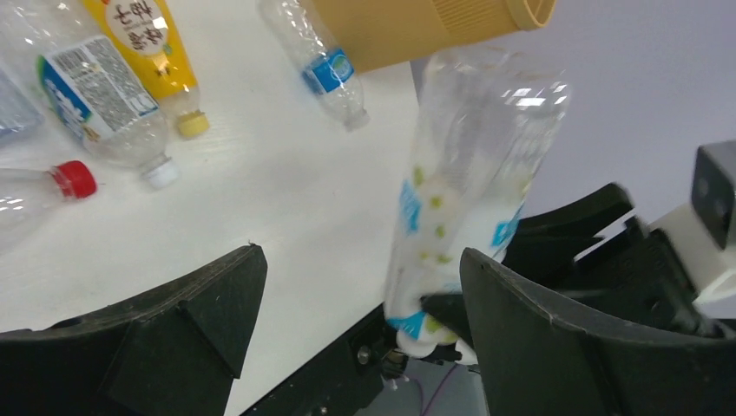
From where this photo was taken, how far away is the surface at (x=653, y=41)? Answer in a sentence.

It's 59.8 centimetres away.

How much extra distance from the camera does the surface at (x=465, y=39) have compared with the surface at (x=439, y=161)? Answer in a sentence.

The surface at (x=465, y=39) is farther by 30.5 centimetres.

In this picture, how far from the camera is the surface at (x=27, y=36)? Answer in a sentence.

The surface at (x=27, y=36) sits about 32.0 centimetres away.

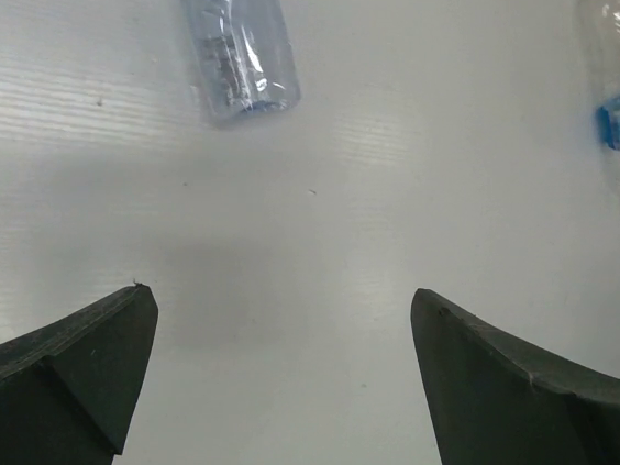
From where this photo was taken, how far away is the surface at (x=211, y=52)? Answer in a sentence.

It's 30.2 centimetres away.

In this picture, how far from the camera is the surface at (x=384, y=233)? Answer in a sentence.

The surface at (x=384, y=233) sits about 38.0 centimetres away.

